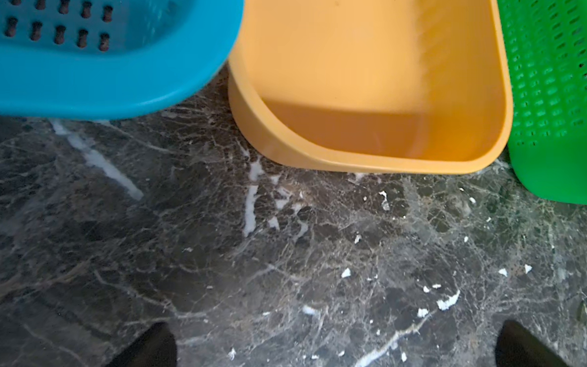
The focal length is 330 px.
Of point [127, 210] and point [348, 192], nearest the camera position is point [127, 210].
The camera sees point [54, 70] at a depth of 7.1 cm.
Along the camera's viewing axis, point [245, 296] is 18.0 cm out.
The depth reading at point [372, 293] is 20.2 cm.
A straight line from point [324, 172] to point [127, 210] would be 10.4 cm long.
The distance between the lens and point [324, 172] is 20.4 cm.
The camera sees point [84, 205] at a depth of 16.4 cm.
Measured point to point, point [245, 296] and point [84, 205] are 8.4 cm apart.
